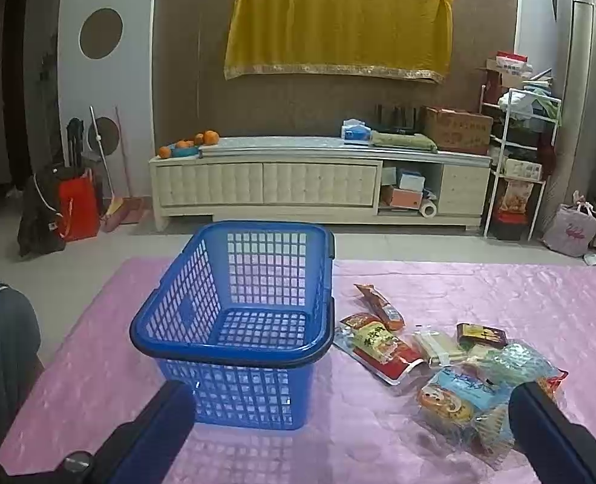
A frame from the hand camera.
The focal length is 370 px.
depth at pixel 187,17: 1.73 meters
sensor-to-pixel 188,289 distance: 0.43 meters
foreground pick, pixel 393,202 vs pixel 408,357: Pixel 408,357
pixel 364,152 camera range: 1.68 meters
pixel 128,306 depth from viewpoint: 0.54 meters
